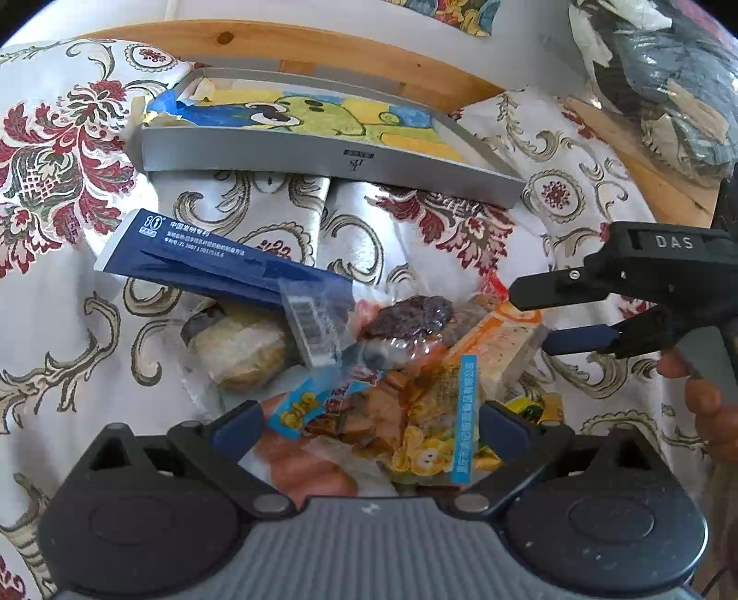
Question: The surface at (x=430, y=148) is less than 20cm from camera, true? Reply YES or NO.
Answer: NO.

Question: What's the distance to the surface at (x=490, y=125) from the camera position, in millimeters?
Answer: 392mm.

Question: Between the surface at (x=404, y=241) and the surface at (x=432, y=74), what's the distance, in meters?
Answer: 0.371m.

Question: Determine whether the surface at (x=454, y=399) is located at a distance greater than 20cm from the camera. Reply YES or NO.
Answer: NO.

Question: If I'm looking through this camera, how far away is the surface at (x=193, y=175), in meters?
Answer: 0.225m.

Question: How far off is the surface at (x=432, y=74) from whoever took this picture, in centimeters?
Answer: 42.3cm.

